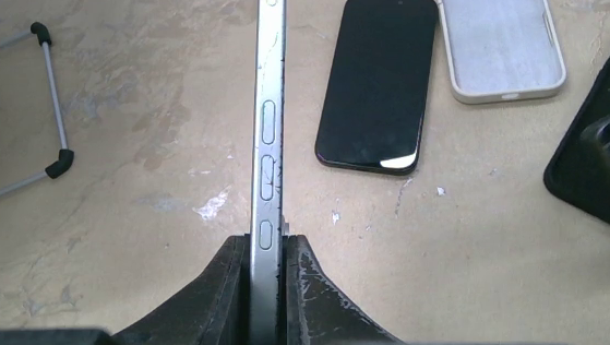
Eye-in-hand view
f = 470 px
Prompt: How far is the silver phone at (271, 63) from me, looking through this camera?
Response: 12 cm

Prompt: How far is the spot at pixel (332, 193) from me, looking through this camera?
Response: 32 cm

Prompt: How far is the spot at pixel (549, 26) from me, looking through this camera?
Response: 34 cm

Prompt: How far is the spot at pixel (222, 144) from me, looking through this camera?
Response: 35 cm

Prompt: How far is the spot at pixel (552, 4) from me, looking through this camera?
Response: 35 cm

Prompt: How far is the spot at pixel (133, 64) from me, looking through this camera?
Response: 39 cm

